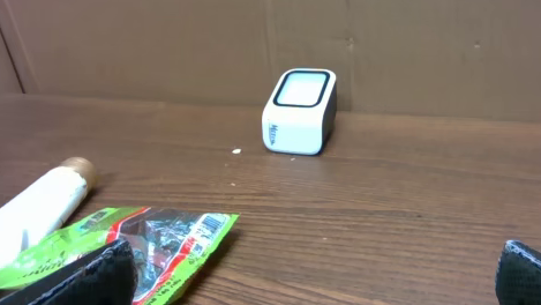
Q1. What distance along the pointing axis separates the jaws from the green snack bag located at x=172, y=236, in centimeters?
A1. 20.3

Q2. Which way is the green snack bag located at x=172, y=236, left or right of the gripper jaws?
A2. left

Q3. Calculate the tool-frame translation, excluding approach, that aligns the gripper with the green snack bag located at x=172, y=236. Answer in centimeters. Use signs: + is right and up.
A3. [-13.5, -17.2]

